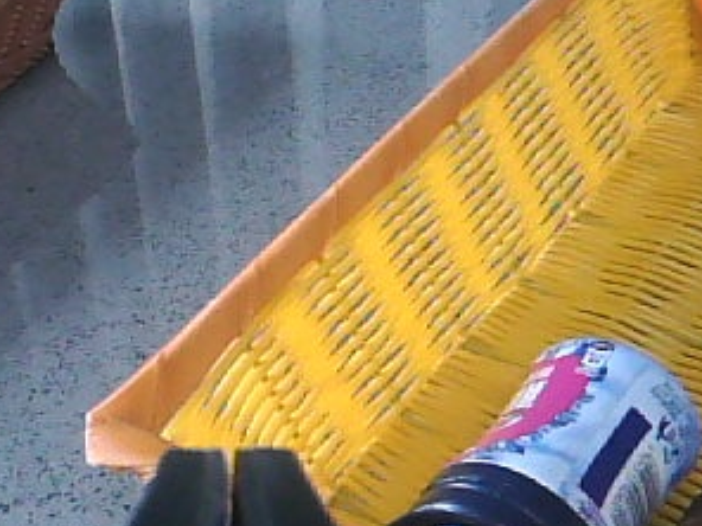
Operator: In this picture, how far from the camera is the point at (13, 385) (mm)?
Robot: 408 mm
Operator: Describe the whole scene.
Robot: A yellow woven basket with an orange rim sits on a shiny, speckled grey floor. Inside it lies a container with a dark lid and a white, pink and dark blue label. The dark tips of a gripper show at the bottom edge, and part of a brown object is visible in the top left corner.
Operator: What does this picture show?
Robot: It shows a gripper's view of a yellow basket on a speckled floor, with a dark-lidded container lying in it.
Operator: What's the depth to the point at (556, 470) (mm)?
Robot: 280 mm
Operator: What's the z-distance of the point at (240, 368) from the camera (mm)?
Robot: 313 mm
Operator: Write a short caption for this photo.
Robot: Labelled container in a yellow woven basket
Operator: What distance is the point at (544, 508) from the camera at (mm)?
Robot: 273 mm
